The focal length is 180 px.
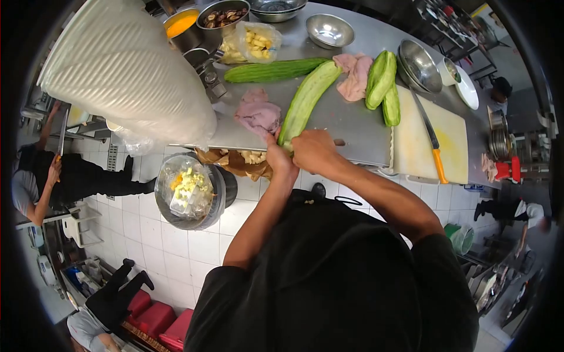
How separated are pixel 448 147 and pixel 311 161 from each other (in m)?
0.593

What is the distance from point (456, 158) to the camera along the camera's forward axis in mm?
475

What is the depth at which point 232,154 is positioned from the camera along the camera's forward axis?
708 mm

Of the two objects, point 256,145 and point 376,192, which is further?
point 256,145

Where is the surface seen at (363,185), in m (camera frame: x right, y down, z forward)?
(0.135, 0.011, 0.299)

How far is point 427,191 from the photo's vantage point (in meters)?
1.434

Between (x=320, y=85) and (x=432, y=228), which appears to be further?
(x=320, y=85)

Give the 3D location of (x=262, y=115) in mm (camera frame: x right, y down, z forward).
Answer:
(-64, -168, 448)

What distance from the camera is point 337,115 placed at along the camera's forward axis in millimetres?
495

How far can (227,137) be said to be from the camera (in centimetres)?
47.5

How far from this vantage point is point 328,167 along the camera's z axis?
0.324 metres

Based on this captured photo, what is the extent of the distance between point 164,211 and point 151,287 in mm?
1254

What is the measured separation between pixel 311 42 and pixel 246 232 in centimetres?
61.2

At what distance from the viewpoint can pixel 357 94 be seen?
1.567 feet

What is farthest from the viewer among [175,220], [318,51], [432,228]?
[175,220]

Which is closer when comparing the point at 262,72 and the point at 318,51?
the point at 262,72

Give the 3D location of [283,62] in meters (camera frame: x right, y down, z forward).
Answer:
(-0.012, -0.350, 0.461)

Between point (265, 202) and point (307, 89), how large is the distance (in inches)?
13.14

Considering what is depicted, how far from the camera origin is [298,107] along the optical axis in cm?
46.5

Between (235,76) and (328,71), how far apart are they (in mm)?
284

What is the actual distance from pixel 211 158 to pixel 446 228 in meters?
2.447

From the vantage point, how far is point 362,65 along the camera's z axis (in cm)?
46.1

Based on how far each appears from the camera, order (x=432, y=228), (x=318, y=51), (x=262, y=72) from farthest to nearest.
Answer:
(x=318, y=51), (x=262, y=72), (x=432, y=228)
